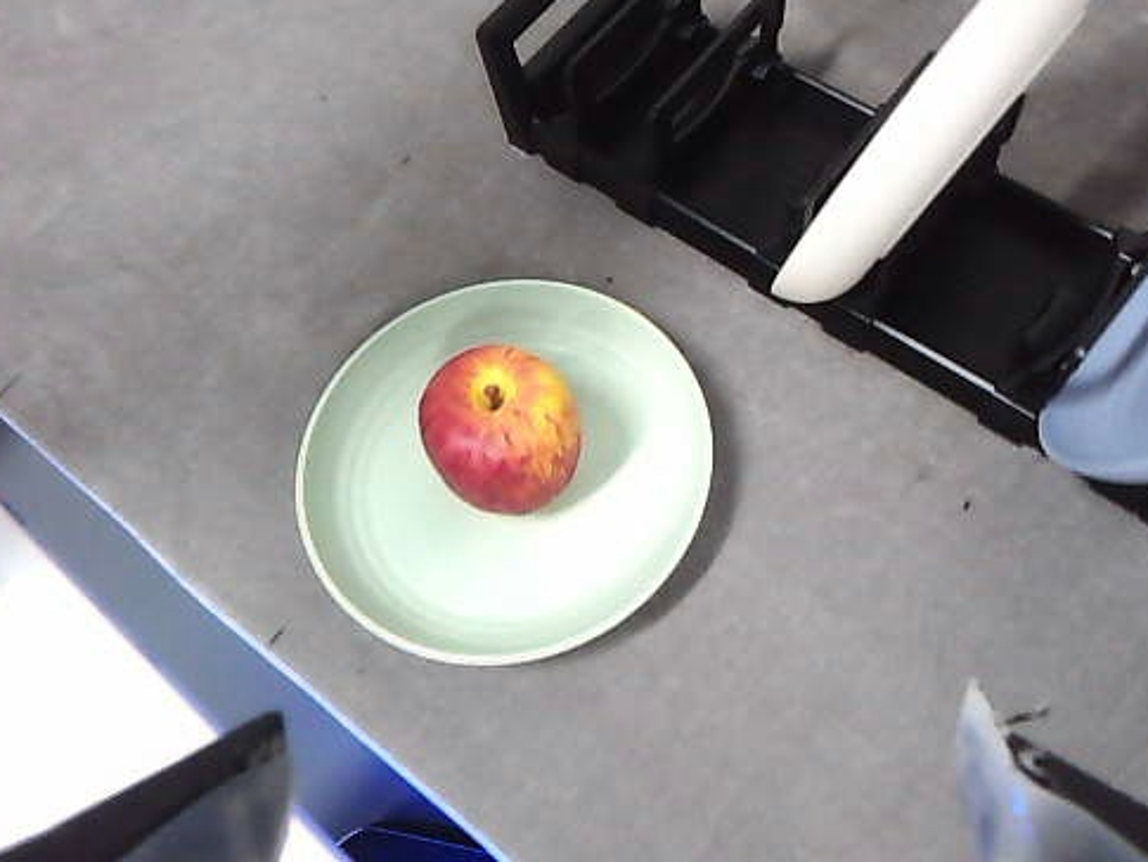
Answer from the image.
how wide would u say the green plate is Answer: 7.7 in.
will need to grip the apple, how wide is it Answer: 2.9 in.
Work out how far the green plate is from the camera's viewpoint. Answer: 19.8 in.
